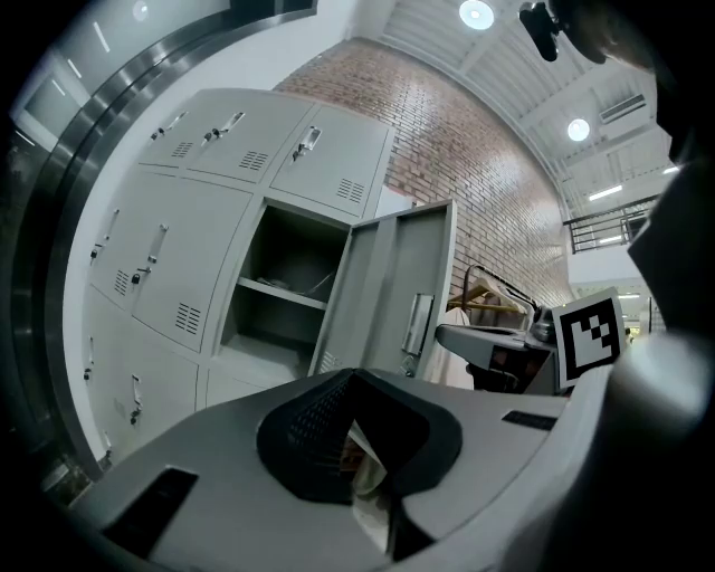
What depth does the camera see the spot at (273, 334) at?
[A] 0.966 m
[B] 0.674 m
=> B
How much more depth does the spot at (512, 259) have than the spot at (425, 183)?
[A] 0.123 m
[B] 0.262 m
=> B
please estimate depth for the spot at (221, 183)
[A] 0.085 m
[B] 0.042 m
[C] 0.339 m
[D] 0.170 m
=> C
